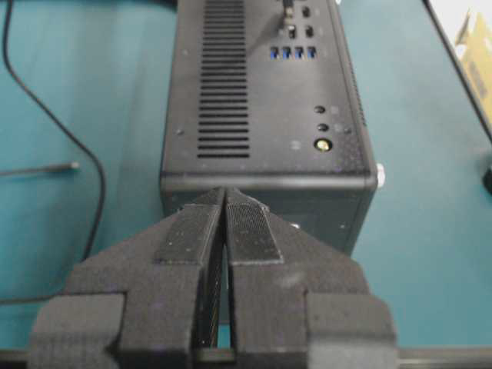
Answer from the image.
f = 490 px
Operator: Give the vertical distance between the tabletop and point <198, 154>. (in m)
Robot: ~0.19 metres.
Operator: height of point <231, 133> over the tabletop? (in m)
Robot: ~0.19 metres.
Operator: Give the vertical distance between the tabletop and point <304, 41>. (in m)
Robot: ~0.20 metres.
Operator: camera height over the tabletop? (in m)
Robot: ~0.40 metres.
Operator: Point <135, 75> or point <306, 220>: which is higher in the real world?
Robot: Point <306, 220>.
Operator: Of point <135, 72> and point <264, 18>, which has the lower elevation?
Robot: Point <135, 72>.
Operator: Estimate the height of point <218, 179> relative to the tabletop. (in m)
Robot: ~0.19 metres.
